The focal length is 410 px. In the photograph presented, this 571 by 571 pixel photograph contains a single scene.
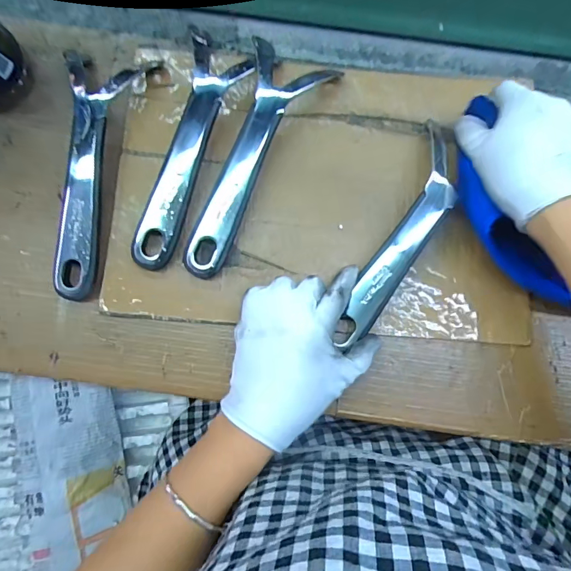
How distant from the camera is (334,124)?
0.370m

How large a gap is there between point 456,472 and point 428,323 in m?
0.124

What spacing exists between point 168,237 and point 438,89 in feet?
0.930

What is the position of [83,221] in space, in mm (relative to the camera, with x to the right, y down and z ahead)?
(-168, -53, 341)

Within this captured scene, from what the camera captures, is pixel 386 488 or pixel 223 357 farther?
pixel 223 357

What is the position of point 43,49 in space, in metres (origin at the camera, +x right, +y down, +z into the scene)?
(-0.224, -0.218, 0.380)

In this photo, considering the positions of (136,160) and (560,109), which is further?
(136,160)

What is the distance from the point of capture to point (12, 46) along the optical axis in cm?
34.9

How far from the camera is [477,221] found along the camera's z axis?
316 mm

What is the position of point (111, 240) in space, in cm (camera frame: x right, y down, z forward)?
(-15.1, -3.9, 35.7)

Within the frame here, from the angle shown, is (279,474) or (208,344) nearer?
(279,474)

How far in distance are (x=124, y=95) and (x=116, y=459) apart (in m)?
0.401

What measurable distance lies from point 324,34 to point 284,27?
0.039m

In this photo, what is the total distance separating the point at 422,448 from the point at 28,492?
0.427 m

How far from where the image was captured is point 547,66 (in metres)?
0.387

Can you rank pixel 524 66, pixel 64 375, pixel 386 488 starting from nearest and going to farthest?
pixel 386 488, pixel 64 375, pixel 524 66

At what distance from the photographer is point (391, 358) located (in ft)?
1.134

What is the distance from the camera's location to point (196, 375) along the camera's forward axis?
34.8 centimetres

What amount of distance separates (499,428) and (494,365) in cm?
5.1

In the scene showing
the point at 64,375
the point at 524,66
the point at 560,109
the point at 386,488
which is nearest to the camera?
the point at 386,488

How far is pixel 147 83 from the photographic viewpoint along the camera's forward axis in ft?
1.225

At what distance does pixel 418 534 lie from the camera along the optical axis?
0.687ft

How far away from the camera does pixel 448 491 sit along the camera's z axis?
0.288m
